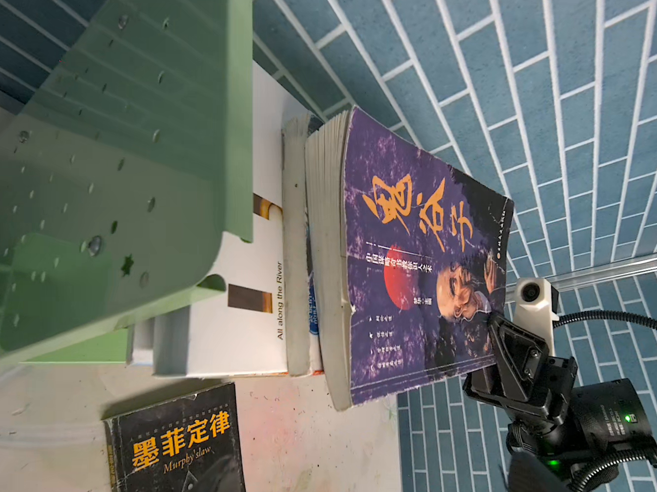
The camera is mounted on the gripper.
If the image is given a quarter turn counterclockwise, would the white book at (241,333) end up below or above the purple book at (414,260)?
Below
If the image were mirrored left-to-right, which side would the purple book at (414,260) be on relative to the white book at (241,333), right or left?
Left
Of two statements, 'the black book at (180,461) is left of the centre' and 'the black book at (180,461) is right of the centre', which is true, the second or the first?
The first
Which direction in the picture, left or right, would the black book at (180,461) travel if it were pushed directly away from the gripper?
Left
